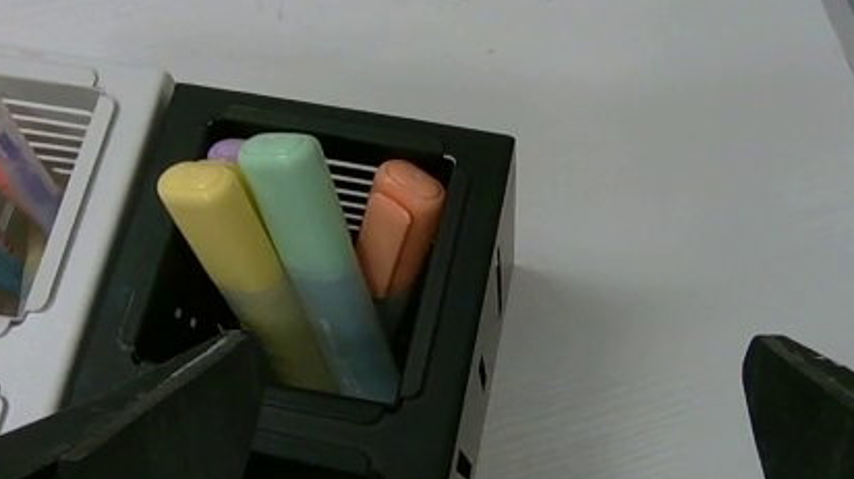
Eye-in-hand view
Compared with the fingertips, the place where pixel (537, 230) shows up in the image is higher.
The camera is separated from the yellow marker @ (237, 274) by 23.8 centimeters.
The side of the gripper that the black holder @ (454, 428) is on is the left.
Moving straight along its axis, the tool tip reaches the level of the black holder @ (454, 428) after 2.1 centimeters.
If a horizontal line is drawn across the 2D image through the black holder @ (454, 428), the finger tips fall above it.
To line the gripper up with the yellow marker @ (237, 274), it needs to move 7.7 centimeters left.
